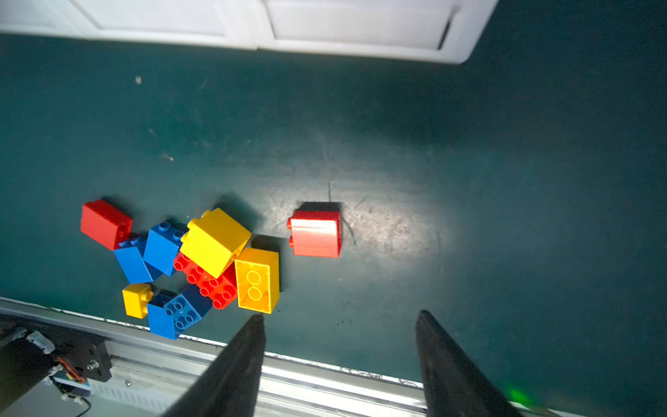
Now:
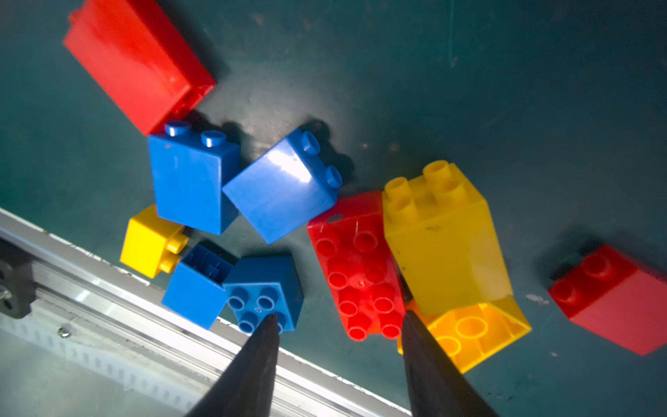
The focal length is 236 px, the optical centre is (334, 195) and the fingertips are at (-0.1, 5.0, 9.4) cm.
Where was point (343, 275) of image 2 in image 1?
[193, 276]
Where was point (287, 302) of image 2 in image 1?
[191, 303]
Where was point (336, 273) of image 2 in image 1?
[189, 276]
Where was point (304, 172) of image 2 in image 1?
[164, 239]
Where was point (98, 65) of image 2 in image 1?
[90, 232]
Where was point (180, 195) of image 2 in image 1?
[133, 270]
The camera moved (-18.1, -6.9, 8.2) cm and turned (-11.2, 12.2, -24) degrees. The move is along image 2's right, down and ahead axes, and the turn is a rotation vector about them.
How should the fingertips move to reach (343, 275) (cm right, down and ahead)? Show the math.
In image 1: (193, 276)
Lens distortion: small
Without the rotation = (193, 276) rotated by (11.2, -12.2, 24) degrees = (104, 154)
Disparity in x = 104 - 343 = -239 px
Pixels from centre = 104 - 334 = -230 px
Depth = (focal length * move right - pixels from centre * move ahead) / disparity = (236 * (-18.1) - (-230) * 8.2) / (-239) = (-4271.6 - (-1886)) / (-239) = -2385.6 / (-239) = 10.0 cm
Right of the camera ~ 0.4 cm
Down from the camera ~ 3.2 cm
From the fingertips = (right, down, depth) - fingertips = (0.4, 3.2, 10.0) - (-0.1, 5.0, 9.4) = (0.5, -1.8, 0.6) cm
If I closed now, would that point be between the fingertips? maybe
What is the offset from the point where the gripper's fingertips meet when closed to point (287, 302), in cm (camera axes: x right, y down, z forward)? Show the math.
In image 1: (191, 303)
Lens distortion: small
Without the rotation = (191, 303) rotated by (11.2, -12.2, 24) degrees = (93, 181)
Disparity in x = 93 - 287 = -194 px
Pixels from centre = 93 - 334 = -241 px
Depth = (focal length * move right - pixels from centre * move ahead) / disparity = (236 * (-18.1) - (-241) * 8.2) / (-194) = (-4271.6 - (-1976.2)) / (-194) = -2295.4 / (-194) = 11.8 cm
Right of the camera ~ -2.3 cm
Down from the camera ~ 5.0 cm
From the fingertips = (right, down, depth) - fingertips = (-2.3, 5.0, 11.8) - (-0.1, 5.0, 9.4) = (-2.2, 0.0, 2.4) cm
If I closed now, would that point be between the fingertips? no
